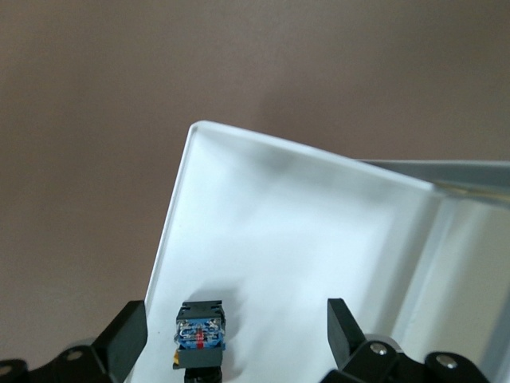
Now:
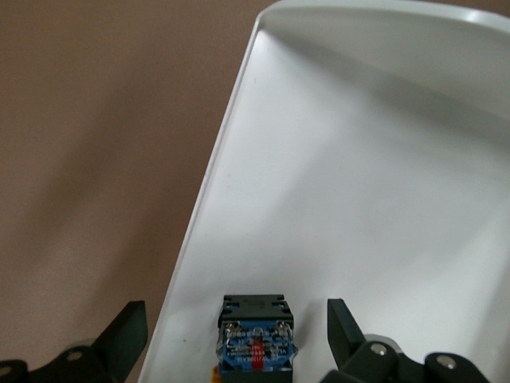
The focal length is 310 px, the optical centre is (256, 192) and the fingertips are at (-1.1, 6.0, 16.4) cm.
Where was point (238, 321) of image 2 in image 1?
[186, 320]
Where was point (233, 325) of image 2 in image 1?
[183, 322]
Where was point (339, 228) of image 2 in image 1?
[256, 255]
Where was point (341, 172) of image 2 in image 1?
[256, 220]
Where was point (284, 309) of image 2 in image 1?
[216, 311]
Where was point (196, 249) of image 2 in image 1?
[162, 273]
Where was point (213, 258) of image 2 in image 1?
[174, 279]
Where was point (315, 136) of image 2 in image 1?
[237, 198]
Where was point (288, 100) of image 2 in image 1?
[217, 176]
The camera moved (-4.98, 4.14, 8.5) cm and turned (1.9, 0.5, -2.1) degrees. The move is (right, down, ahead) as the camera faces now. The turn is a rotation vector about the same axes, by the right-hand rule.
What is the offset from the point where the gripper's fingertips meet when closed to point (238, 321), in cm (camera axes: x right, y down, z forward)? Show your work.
Same point in image 1: (186, 320)
Lens distortion: small
With the camera's turn undone = (186, 320) rotated by (-1.9, -0.5, 2.1) degrees = (177, 330)
Shift in x = 177 - 238 = -61 px
Pixels from centre = 177 - 256 = -79 px
Depth = (focal length · move right - pixels from centre · move ahead) / shift = (310 · (-4.98) - (-79) · 8.5) / (-61) = (-1543.8 - (-671.5)) / (-61) = -872.3 / (-61) = 14.3 cm
Right of the camera = (x - centre x) · depth / focal length = (238 - 256) · 14.3 / 310 = -0.8 cm
Down from the camera = (y - centre y) · depth / focal length = (321 - 192) · 14.3 / 310 = 6.0 cm
From the fingertips = (right, down, depth) - fingertips = (-0.8, 6.0, 14.3) - (-1.1, 6.0, 16.4) = (0.3, 0.0, -2.1) cm
Is that point where the fingertips would close? yes
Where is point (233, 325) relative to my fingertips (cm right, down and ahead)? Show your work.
Same point in image 1: (183, 322)
Lens distortion: small
With the camera's turn undone = (183, 322) rotated by (-1.9, -0.5, 2.1) degrees = (174, 332)
Shift in x = 174 - 233 = -59 px
Pixels from centre = 174 - 256 = -82 px
Depth = (focal length · move right - pixels from centre · move ahead) / shift = (310 · (-4.98) - (-82) · 8.5) / (-59) = (-1543.8 - (-697)) / (-59) = -846.8 / (-59) = 14.4 cm
Right of the camera = (x - centre x) · depth / focal length = (233 - 256) · 14.4 / 310 = -1.1 cm
Down from the camera = (y - centre y) · depth / focal length = (325 - 192) · 14.4 / 310 = 6.2 cm
From the fingertips = (right, down, depth) - fingertips = (-1.1, 6.2, 14.4) - (-1.1, 6.0, 16.4) = (0.0, 0.2, -2.0) cm
Is that point where the fingertips would close? yes
